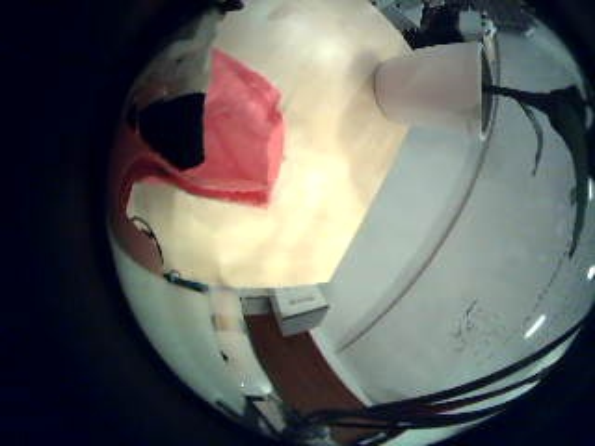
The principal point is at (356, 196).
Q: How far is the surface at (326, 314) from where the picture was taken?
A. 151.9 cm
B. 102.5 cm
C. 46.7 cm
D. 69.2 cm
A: B
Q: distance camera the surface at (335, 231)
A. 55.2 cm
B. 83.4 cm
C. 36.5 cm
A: C
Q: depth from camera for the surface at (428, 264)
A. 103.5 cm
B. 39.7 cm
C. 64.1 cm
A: C
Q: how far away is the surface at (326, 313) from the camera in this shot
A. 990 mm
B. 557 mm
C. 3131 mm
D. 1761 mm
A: A
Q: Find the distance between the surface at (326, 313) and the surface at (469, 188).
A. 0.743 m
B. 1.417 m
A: B
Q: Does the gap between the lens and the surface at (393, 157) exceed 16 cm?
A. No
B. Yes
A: B
